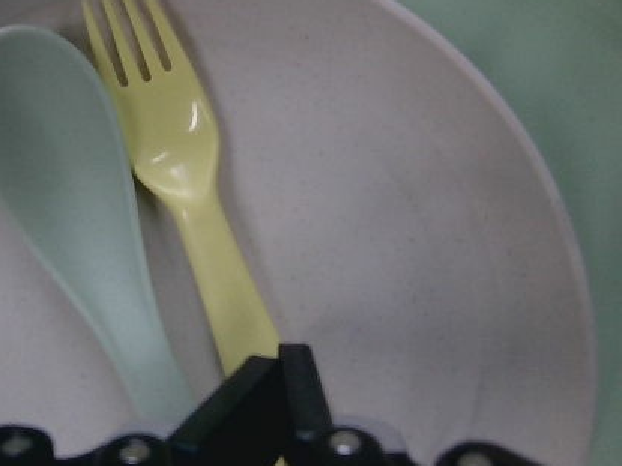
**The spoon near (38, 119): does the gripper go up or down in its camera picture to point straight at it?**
up

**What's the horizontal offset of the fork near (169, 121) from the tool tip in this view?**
2.5 centimetres left

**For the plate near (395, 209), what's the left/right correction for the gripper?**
3.6 centimetres right

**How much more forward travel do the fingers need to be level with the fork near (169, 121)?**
3.1 centimetres

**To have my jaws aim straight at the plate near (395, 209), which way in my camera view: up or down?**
up

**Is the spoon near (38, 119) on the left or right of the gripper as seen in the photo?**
left

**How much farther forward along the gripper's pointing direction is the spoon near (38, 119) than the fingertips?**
3.5 centimetres

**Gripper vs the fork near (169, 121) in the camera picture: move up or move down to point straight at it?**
up

